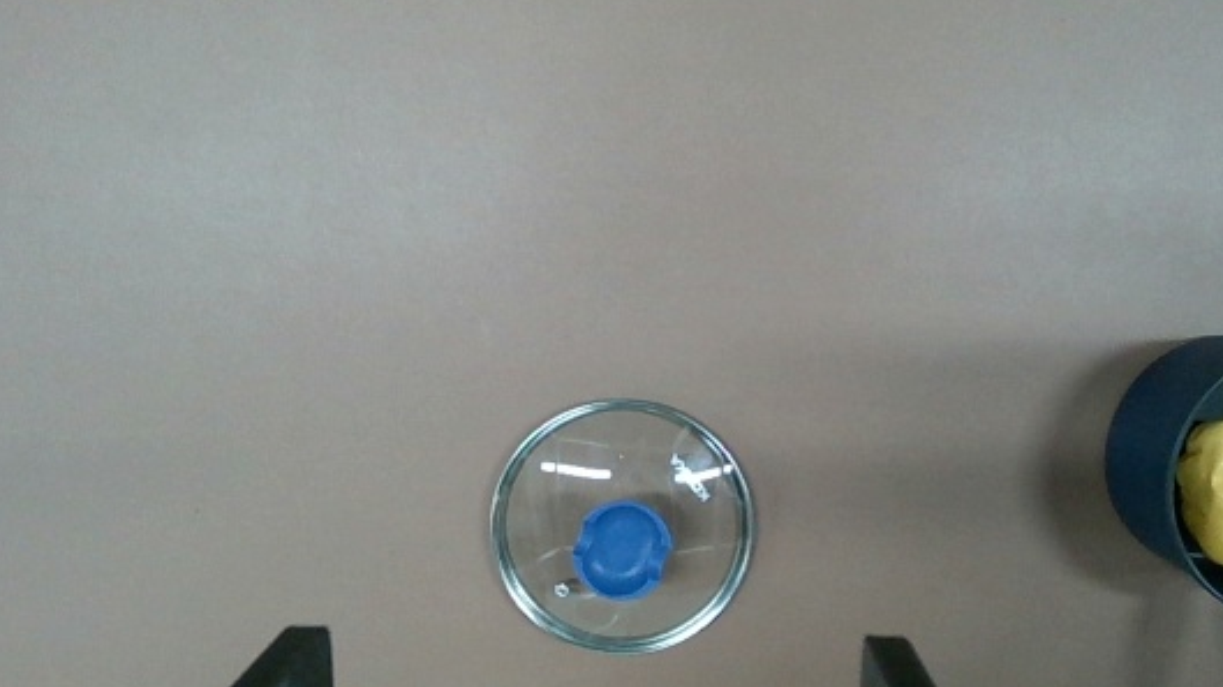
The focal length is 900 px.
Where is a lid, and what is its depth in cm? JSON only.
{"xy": [625, 516], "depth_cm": 53.5}
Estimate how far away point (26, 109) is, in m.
0.56
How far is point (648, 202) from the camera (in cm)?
57.3
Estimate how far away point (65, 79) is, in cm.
55.6
